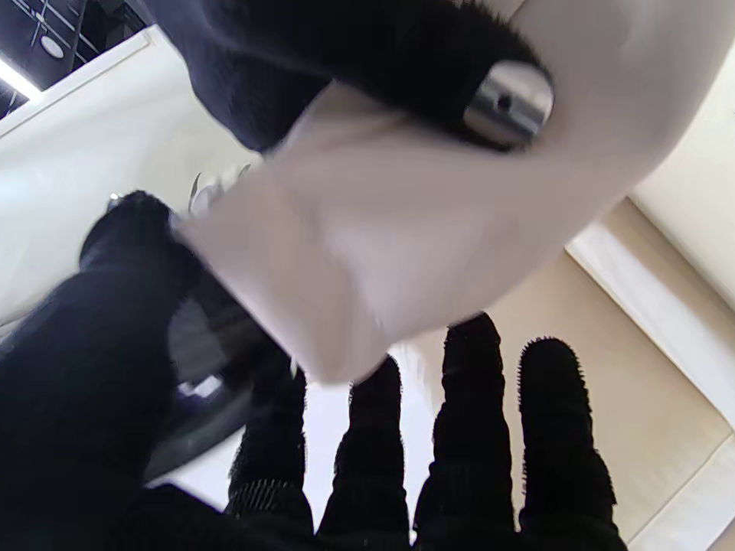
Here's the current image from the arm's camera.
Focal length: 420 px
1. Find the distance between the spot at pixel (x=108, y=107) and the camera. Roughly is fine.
About 28 in.
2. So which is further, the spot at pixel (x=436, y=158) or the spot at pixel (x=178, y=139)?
The spot at pixel (x=178, y=139) is further away.
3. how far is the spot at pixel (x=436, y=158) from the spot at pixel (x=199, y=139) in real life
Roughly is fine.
27 in
